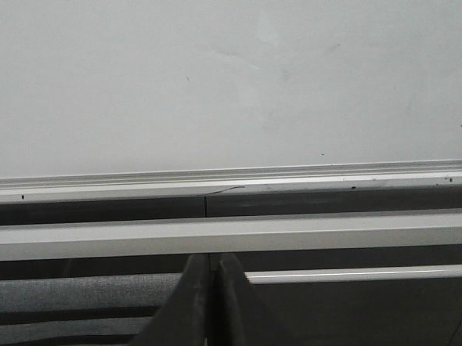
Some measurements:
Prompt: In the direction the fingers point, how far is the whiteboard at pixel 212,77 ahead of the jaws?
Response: 13.2 cm

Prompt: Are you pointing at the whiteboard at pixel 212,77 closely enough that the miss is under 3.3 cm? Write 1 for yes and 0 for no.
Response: 0

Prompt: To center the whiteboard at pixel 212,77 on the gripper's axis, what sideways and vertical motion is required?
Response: right: 0.3 cm and up: 4.5 cm

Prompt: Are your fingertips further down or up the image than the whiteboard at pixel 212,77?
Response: down

